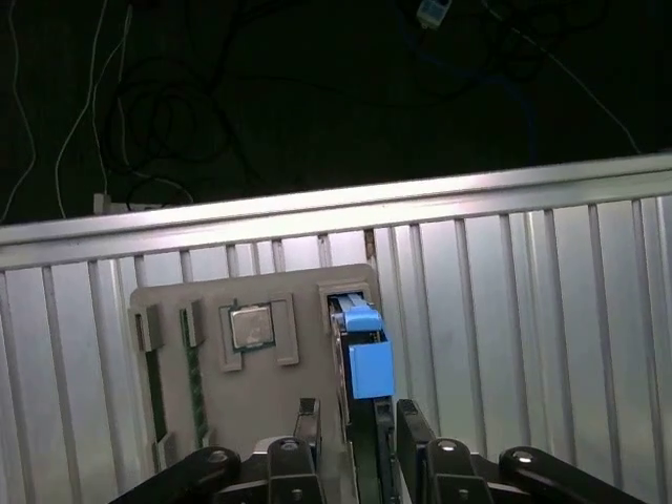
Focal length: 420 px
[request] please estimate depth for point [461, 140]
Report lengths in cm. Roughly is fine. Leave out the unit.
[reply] 120
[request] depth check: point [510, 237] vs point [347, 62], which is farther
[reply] point [347, 62]
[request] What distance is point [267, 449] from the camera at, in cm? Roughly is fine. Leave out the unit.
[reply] 11
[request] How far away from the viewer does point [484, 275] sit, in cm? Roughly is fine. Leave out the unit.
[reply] 36
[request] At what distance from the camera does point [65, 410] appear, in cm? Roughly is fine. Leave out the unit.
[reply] 36
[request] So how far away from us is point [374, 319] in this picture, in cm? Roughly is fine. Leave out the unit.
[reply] 20
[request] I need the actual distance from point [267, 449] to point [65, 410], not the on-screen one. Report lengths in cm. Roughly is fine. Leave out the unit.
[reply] 34
